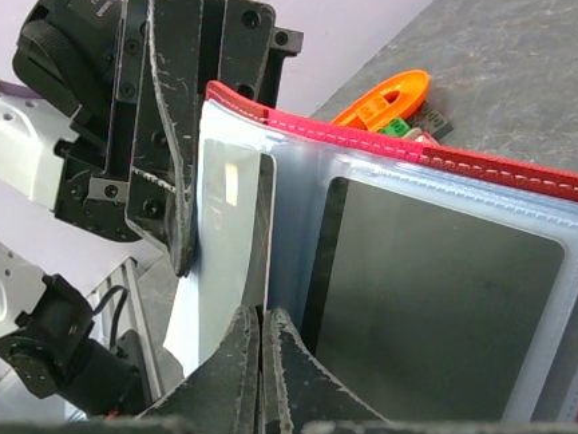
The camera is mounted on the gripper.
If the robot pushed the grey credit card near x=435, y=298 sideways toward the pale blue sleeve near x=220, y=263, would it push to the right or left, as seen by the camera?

left

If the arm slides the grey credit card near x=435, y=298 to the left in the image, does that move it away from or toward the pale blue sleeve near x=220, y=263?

toward

